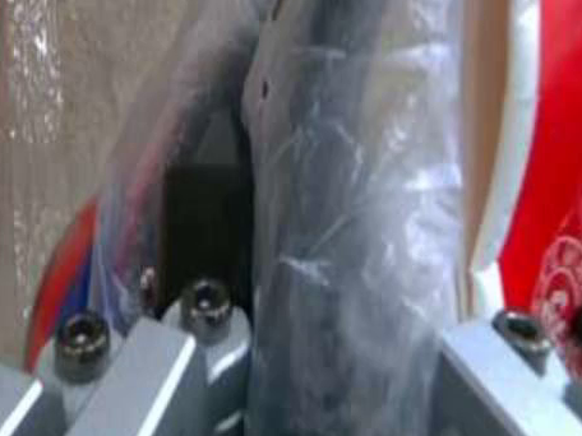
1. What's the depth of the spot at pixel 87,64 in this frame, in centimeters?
About 49.3 cm from the camera.
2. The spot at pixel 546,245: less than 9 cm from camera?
No
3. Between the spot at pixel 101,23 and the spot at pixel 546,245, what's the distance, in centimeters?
About 42.7 cm apart.
